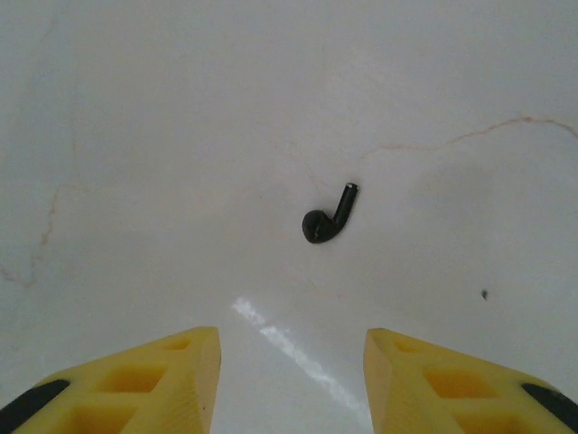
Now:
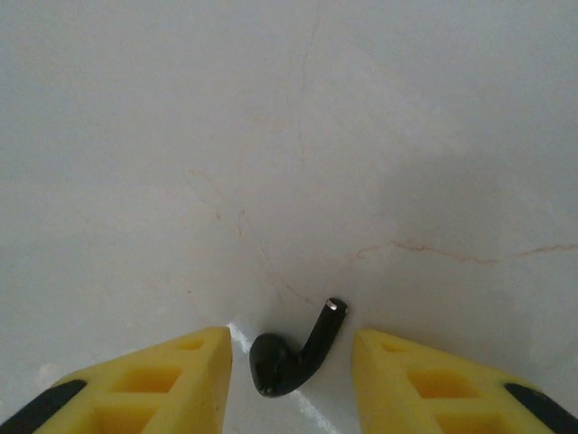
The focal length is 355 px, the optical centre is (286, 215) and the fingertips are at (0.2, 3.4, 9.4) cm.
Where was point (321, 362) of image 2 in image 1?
[346, 221]
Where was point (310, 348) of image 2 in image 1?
[338, 215]
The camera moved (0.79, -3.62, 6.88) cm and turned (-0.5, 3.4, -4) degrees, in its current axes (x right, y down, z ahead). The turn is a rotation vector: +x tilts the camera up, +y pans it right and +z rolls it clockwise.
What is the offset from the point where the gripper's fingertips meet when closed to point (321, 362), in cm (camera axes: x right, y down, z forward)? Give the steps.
Match in image 1: (346, 221)
Lens distortion: small
Corrected for the turn = (346, 221) rotated by (0.5, -3.4, 4) degrees = (324, 221)
Shift in y = 221 − 362 = -141 px
Pixels from centre = 221 − 215 = 6 px
Depth = (focal length × move down − pixels from centre × move ahead) / shift = (355 × (-3.62) − 6 × 6.88) / (-141) = (-1285.1 − 41.28) / (-141) = -1326.38 / (-141) = 9.4 cm
Right of the camera = (x − centre x) × depth / focal length = (321 − 286) × 9.4 / 355 = 0.9 cm
Down from the camera = (y − centre y) × depth / focal length = (362 − 215) × 9.4 / 355 = 3.9 cm
Offset = (right, down, depth) − fingertips = (0.9, 3.9, 9.4) − (0.2, 3.4, 9.4) = (0.7, 0.5, 0.0) cm
Between the fingers? yes
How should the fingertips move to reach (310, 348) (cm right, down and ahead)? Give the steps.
Match in image 1: (338, 215)
Lens distortion: small
Corrected for the turn = (338, 215) rotated by (0.5, -3.4, 4) degrees = (317, 215)
Shift in y = 215 − 348 = -133 px
Pixels from centre = 215 − 215 = 0 px
Depth = (focal length × move down − pixels from centre × move ahead) / shift = (355 × (-3.62) − 0 × 6.88) / (-133) = (-1285.1 − 0) / (-133) = -1285.1 / (-133) = 9.7 cm
Right of the camera = (x − centre x) × depth / focal length = (310 − 286) × 9.7 / 355 = 0.7 cm
Down from the camera = (y − centre y) × depth / focal length = (348 − 215) × 9.7 / 355 = 3.6 cm
Offset = (right, down, depth) − fingertips = (0.7, 3.6, 9.7) − (0.2, 3.4, 9.4) = (0.5, 0.2, 0.3) cm
Between the fingers? yes
